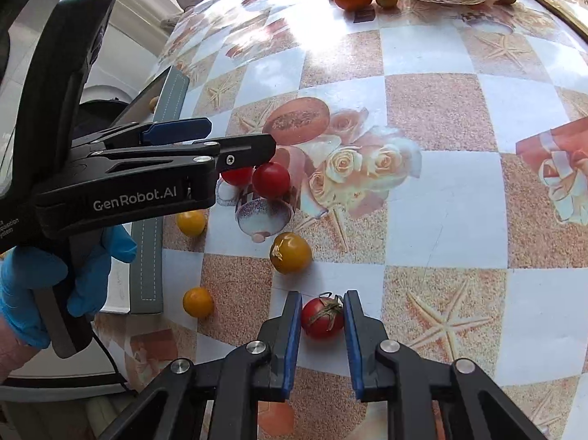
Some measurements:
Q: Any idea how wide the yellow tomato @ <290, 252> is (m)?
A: 0.022 metres
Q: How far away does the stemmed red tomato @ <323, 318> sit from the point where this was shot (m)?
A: 0.106 metres
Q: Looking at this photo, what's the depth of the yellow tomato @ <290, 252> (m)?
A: 0.129 metres
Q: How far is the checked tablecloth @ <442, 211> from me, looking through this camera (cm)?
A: 11.8 centimetres
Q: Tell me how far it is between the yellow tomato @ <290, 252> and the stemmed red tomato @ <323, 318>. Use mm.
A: 39 millimetres
